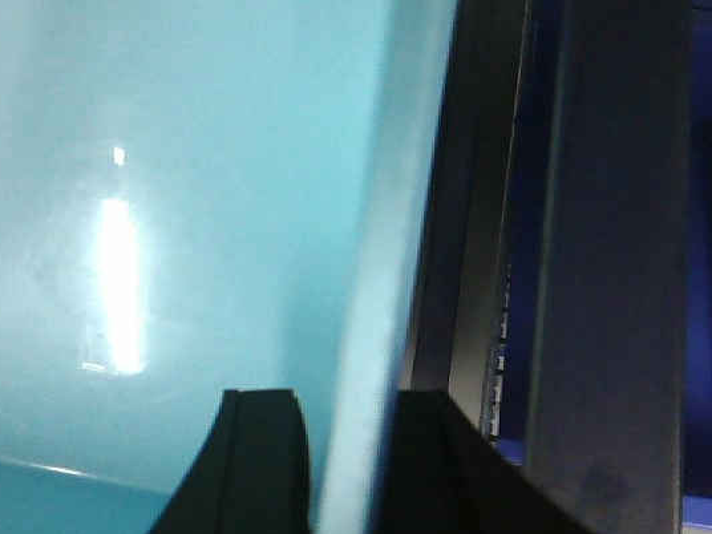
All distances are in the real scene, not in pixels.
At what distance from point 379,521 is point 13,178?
17.3cm

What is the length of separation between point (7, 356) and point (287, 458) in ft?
0.488

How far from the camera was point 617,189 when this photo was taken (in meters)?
0.213

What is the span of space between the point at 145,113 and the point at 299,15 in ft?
0.185

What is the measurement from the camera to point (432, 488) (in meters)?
0.087

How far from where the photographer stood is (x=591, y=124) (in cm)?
21.7

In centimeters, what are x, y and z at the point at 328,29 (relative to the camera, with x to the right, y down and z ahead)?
(-0.8, -7.3, 20.3)

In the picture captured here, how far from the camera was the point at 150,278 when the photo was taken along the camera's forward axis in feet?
0.651

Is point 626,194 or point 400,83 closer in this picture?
point 400,83

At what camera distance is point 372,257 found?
85 millimetres

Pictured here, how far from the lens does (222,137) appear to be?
20.0 cm

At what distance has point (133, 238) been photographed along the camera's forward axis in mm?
198

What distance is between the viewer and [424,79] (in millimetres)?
87

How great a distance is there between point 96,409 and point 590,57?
0.193 metres

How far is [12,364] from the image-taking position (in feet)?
0.660

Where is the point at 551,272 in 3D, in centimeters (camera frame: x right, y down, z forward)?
(6.0, 0.2, 20.5)

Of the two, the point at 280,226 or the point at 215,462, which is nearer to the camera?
the point at 215,462

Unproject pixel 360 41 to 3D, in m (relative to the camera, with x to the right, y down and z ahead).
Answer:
(0.001, -0.070, 0.204)

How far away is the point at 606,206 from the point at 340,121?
3.46 inches

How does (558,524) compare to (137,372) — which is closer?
(558,524)

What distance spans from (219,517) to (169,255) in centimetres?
13.2
